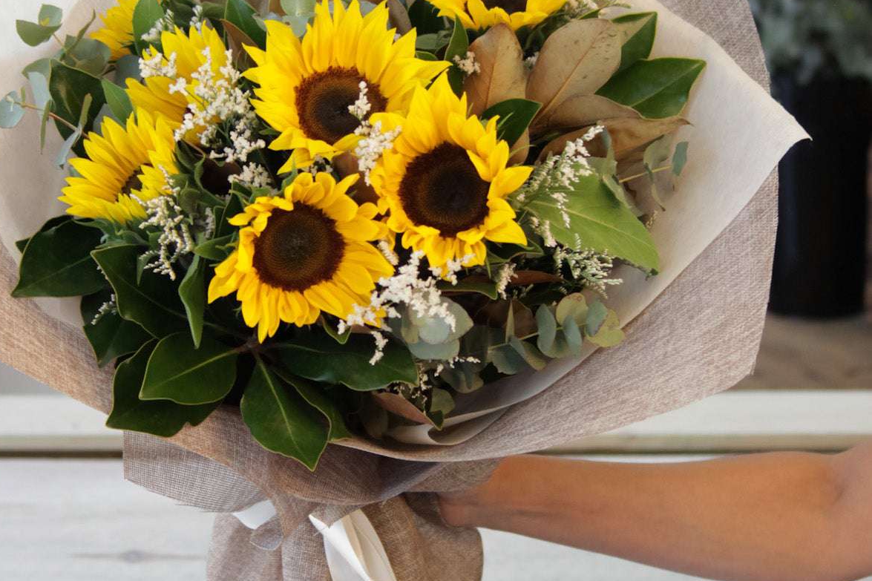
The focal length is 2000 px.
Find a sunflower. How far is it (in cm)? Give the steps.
Position in the image: (333, 78)
Endpoints: (263, 117), (413, 33)
Size in the image = √((413 - 263)² + (117 - 33)²) = 172 px
Physical size ≈ 10.0 cm
Distance = focal length · physical size / size in the image = 2000 · 10.0 / 172 = 116.3 cm
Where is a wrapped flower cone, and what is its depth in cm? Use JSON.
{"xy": [369, 504], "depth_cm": 134.8}
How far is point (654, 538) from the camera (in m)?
1.48
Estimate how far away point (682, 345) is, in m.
1.24
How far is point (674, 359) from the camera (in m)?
1.23
